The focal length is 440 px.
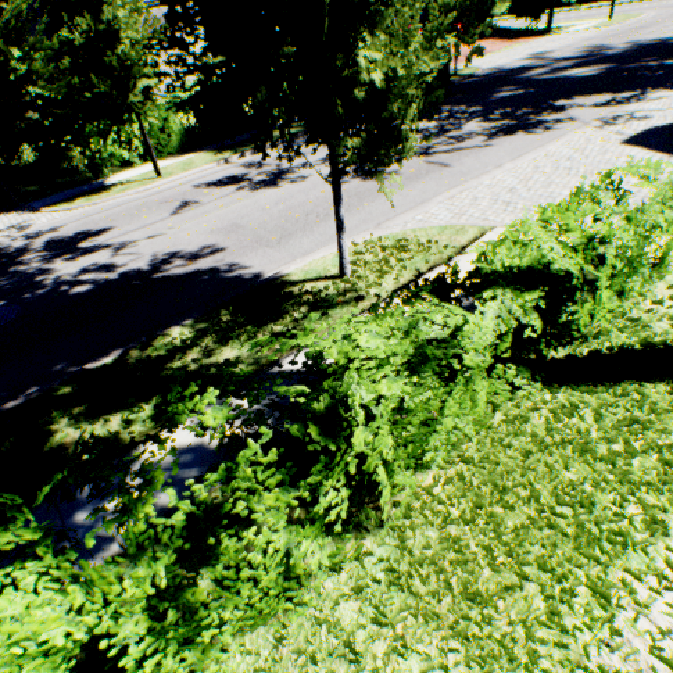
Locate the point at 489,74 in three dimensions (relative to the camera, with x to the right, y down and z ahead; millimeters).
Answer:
(6918, -11976, 21739)

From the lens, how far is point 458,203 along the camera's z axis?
924 centimetres

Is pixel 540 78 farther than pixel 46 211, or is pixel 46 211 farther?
pixel 540 78

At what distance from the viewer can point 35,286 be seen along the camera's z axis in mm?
8909

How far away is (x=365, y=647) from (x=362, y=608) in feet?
0.88

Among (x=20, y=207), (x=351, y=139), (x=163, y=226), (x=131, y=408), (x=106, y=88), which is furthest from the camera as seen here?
(x=20, y=207)

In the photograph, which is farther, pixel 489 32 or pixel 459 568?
pixel 489 32

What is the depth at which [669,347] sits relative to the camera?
5015 mm

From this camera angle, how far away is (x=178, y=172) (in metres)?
14.9

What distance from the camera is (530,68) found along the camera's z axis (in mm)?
21102

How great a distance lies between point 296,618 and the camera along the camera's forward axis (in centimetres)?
309

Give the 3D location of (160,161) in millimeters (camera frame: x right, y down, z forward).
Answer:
(-6736, -6587, 16842)

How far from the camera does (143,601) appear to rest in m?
2.28

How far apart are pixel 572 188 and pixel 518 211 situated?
1.43 meters

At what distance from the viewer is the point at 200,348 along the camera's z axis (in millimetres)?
5969

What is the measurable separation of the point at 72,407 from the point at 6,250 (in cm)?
839

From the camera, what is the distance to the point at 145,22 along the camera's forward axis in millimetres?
12514

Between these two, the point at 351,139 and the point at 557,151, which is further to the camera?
the point at 557,151

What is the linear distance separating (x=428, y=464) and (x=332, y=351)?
4.71ft

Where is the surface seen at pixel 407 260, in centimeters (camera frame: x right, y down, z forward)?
(111, -121, 735)

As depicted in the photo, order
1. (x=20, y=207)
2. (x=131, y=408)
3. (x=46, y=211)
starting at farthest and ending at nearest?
1. (x=20, y=207)
2. (x=46, y=211)
3. (x=131, y=408)

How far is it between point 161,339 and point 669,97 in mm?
15246

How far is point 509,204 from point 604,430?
18.8ft
